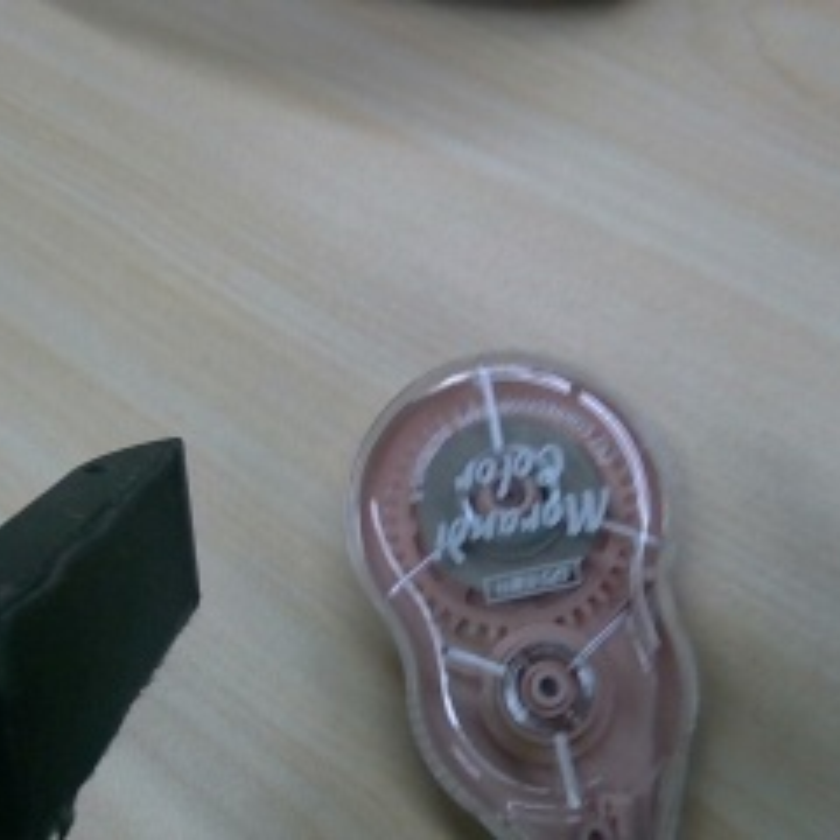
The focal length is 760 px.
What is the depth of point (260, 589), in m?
0.130
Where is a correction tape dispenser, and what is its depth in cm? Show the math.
Pixel: (505, 495)
Edge pixels: (393, 631), (665, 581)
Apparent span = √((665 - 393)² + (631 - 581)²) = 277 px
Real span ≈ 4.2 cm
Distance from the camera = focal length × real span / apparent span = 760 × 4.2 / 277 = 11.5 cm
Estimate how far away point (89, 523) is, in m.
0.073
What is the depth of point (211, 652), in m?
0.126
